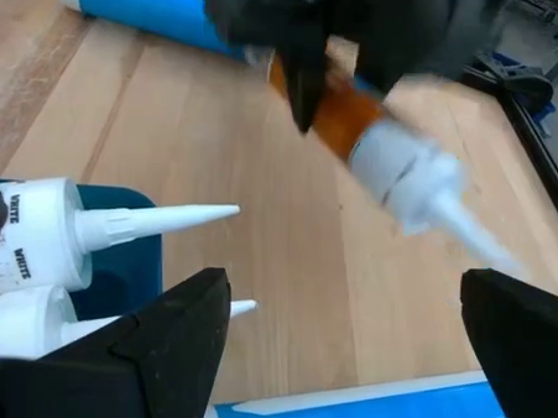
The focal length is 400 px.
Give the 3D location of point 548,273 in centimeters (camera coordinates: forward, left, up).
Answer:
(38.4, -27.2, -6.5)

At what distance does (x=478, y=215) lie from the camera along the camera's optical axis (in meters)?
0.40

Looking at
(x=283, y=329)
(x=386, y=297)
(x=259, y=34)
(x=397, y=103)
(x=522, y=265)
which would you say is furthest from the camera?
(x=397, y=103)

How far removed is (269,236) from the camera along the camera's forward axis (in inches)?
11.65

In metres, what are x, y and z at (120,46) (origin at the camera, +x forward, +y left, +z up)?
(0.366, 0.140, 0.144)

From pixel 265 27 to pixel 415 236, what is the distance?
0.755 ft

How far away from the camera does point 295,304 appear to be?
10.62 inches

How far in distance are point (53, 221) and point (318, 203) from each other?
0.21 m

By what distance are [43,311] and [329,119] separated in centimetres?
14.3

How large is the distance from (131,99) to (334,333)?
0.789 feet

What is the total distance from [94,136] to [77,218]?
145 mm

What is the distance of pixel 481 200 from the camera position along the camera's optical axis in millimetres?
418

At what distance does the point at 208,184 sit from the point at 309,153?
107mm

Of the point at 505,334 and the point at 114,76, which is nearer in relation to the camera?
the point at 505,334

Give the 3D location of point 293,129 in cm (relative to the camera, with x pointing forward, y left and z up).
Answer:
(38.0, -1.5, 7.5)

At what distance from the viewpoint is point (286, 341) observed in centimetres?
25.2

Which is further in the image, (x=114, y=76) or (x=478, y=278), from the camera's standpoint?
(x=114, y=76)

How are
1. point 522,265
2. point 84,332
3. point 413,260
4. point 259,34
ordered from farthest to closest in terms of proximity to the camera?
point 522,265
point 413,260
point 259,34
point 84,332

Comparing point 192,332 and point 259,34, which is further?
point 259,34

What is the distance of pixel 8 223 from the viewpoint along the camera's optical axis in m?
0.15

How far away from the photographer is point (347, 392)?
210 millimetres

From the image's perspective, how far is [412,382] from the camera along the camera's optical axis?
0.741ft

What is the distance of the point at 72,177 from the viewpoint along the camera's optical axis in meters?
0.27
